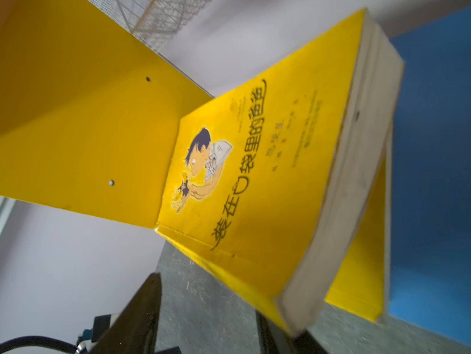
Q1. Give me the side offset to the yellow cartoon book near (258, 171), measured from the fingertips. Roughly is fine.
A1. 3 centimetres to the right

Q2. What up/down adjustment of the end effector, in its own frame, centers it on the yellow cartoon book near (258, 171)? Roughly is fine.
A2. 4 centimetres up

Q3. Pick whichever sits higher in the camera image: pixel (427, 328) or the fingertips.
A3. the fingertips

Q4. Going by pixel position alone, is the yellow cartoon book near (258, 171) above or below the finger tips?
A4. above

